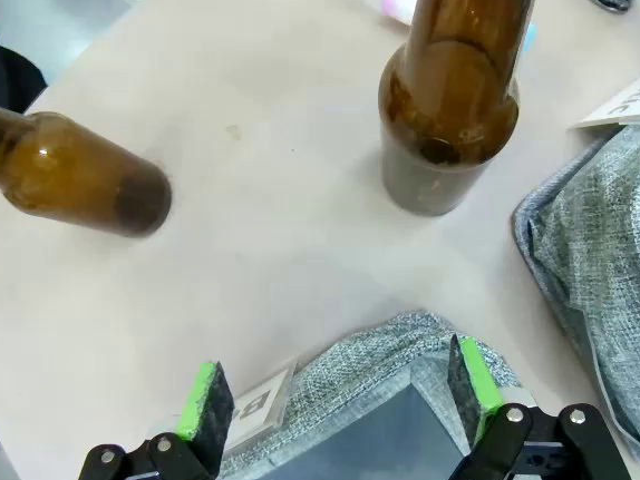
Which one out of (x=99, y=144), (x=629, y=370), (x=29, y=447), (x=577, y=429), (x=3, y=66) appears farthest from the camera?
(x=3, y=66)

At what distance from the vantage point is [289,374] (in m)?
0.225

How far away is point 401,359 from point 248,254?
0.129m

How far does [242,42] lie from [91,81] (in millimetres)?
142

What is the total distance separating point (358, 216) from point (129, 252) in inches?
6.39

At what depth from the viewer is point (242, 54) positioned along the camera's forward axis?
0.273m

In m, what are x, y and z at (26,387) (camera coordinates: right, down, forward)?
(-0.259, 0.126, 0.269)

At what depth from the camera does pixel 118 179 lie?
0.209 metres

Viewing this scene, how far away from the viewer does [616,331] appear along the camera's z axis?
5.59 inches

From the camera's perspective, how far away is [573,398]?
0.209 m

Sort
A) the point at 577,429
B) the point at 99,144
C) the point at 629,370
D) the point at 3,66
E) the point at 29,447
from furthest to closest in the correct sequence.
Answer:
1. the point at 3,66
2. the point at 29,447
3. the point at 99,144
4. the point at 629,370
5. the point at 577,429

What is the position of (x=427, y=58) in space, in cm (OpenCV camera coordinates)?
(3.0, -5.1, 10.2)

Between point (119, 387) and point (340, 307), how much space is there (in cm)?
17.3

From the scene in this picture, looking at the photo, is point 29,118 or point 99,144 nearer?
point 29,118

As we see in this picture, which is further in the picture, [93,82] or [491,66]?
[93,82]

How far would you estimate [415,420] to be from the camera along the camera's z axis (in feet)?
0.711

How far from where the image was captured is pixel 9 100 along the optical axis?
0.344 metres

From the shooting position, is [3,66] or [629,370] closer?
[629,370]

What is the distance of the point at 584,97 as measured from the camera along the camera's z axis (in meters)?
0.232

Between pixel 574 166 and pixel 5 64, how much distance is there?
0.602 m

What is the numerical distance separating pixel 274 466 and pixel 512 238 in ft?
0.678

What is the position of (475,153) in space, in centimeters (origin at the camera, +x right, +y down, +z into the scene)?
(5.3, -3.0, 12.8)

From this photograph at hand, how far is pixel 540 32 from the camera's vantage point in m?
0.242
